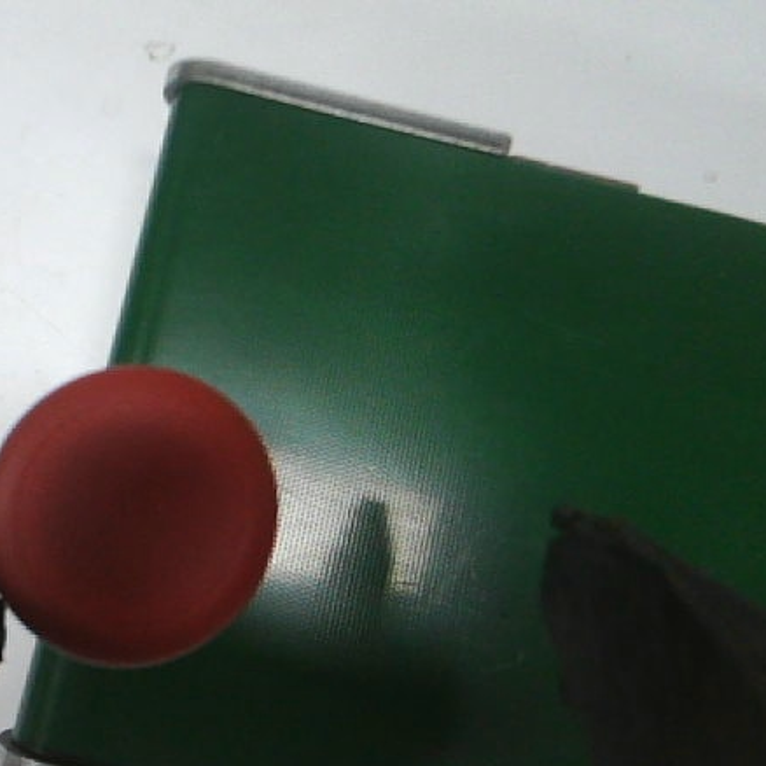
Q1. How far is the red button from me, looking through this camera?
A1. 11.1 cm

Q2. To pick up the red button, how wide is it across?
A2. 3.8 cm

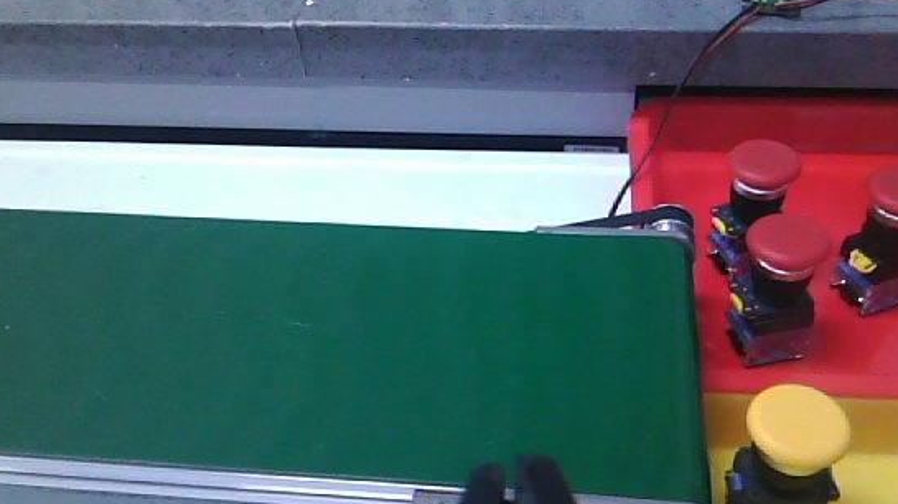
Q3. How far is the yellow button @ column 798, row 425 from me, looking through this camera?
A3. 30.6 cm

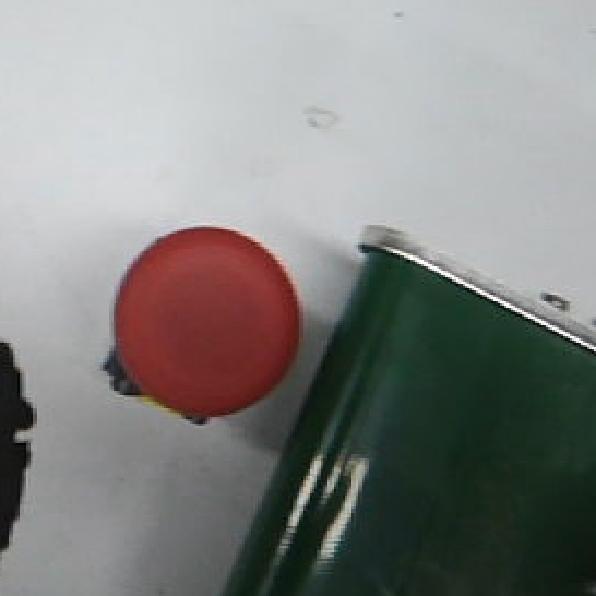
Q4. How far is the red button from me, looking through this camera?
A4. 21.7 cm

